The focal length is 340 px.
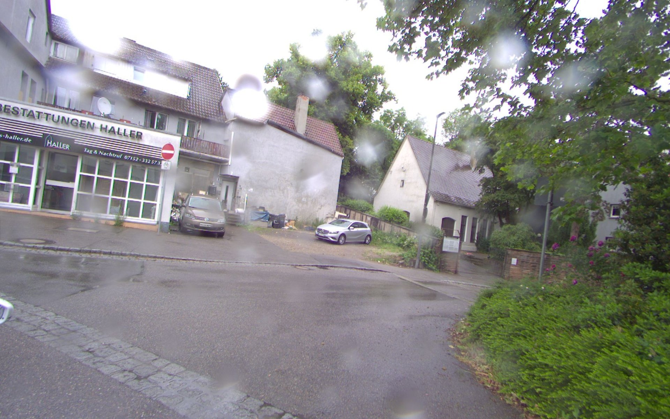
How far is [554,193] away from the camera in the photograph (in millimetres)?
5949

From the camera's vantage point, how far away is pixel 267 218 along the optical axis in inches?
915

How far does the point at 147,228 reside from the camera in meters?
13.2

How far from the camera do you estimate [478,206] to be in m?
29.4

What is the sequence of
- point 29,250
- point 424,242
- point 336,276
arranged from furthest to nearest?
point 424,242 → point 336,276 → point 29,250

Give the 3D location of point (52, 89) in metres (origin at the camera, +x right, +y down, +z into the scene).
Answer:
(-16.38, -7.18, 19.84)

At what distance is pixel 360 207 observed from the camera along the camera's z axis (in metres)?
29.8

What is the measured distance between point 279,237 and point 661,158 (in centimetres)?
1695

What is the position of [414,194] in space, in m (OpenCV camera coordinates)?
(7.40, -2.20, 32.55)

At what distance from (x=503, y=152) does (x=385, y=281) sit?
6.31m

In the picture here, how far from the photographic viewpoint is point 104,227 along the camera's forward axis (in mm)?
12455

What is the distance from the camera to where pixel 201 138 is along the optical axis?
2435 cm

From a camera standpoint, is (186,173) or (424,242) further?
(186,173)

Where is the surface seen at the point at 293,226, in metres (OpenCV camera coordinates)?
(-3.26, 0.58, 26.01)

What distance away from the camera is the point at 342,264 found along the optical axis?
14.2 metres

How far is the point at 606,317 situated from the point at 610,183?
9.48ft

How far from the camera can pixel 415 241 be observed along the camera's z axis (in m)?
20.2

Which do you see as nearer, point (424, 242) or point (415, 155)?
point (424, 242)

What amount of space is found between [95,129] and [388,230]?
1677 centimetres

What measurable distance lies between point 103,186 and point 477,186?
107 feet

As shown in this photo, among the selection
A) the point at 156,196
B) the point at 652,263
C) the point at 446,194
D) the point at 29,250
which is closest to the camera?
the point at 652,263

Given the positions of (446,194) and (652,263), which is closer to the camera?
(652,263)

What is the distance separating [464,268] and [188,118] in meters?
21.0
